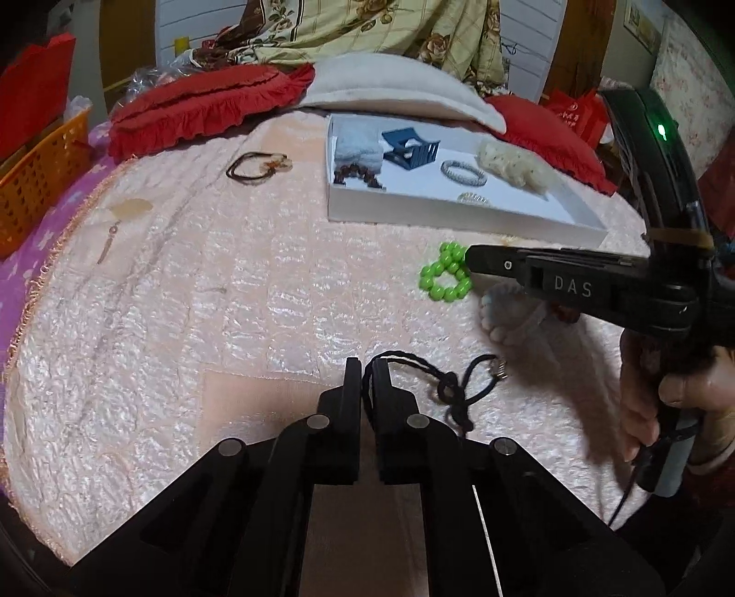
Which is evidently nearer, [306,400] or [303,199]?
[306,400]

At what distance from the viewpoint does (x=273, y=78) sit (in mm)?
343

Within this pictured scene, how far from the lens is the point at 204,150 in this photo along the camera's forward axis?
0.983 ft

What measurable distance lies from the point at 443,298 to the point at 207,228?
0.628 ft

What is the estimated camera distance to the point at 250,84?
31.1cm

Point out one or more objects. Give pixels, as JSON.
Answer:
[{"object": "black cord", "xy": [453, 386]}]

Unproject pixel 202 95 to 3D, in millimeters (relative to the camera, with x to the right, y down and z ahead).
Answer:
(-234, -298, 279)

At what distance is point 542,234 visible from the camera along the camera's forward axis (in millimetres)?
245

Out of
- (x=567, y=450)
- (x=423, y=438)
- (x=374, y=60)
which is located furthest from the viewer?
(x=374, y=60)

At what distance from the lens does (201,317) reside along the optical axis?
15.4 centimetres

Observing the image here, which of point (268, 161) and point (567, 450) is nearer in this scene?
point (567, 450)

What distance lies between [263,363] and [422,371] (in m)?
0.087

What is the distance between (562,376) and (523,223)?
148 mm

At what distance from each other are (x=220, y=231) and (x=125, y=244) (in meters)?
0.101

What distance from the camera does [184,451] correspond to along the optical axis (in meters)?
0.105

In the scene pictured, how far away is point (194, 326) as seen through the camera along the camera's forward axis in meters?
0.149

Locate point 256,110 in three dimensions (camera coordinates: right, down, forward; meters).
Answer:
(-0.149, -0.264, 0.307)

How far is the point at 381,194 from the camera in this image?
0.203m
